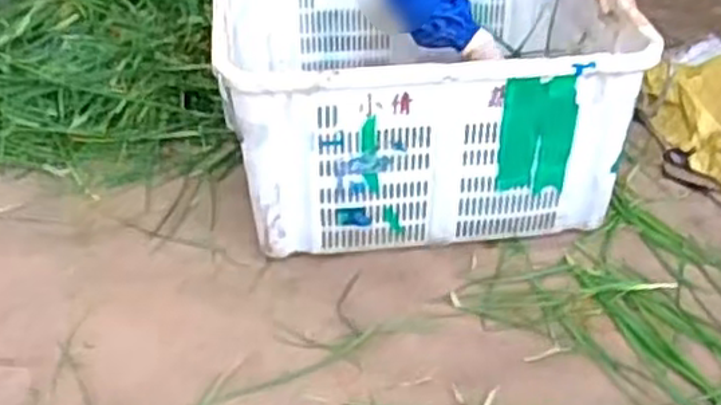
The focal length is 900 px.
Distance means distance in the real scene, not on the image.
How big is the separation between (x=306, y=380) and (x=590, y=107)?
2.039 ft

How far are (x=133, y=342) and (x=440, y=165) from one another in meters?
0.554

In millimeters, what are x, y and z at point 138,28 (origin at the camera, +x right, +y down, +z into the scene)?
(-505, -396, 2090)

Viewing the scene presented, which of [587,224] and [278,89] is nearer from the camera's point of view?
[278,89]

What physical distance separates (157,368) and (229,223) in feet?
1.205

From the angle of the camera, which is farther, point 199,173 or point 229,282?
point 199,173

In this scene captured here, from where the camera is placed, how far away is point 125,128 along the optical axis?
1874 millimetres

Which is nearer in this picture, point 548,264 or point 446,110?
point 446,110

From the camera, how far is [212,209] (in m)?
1.698

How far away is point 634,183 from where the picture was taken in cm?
176.5

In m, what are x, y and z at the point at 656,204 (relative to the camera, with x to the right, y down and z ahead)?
(0.575, 0.004, 1.725)

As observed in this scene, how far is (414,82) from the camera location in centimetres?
137.0

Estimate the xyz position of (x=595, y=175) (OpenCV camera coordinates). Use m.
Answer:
(0.411, -0.048, 1.557)

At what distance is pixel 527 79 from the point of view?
55.29 inches

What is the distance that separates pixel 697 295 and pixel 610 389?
1.014 feet

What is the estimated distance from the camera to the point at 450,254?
5.184 ft

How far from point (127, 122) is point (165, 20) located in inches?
15.51

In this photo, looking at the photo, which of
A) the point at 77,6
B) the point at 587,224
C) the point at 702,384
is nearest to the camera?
the point at 702,384

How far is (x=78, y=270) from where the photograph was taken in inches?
60.77

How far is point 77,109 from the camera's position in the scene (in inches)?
74.88

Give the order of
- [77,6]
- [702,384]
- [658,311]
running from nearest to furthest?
1. [702,384]
2. [658,311]
3. [77,6]

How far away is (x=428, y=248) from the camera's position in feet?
5.231

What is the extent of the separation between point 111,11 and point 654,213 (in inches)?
50.56
